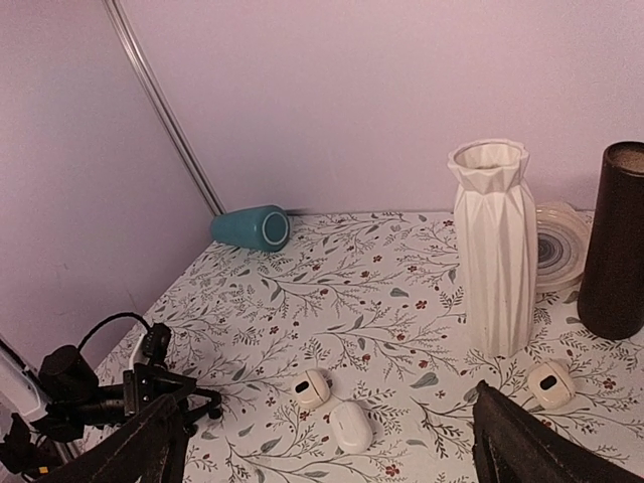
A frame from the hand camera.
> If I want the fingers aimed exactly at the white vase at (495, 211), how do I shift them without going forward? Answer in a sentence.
I'd say 5.4 in right and 0.1 in up.
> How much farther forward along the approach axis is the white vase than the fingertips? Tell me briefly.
The white vase: 6.8 in.
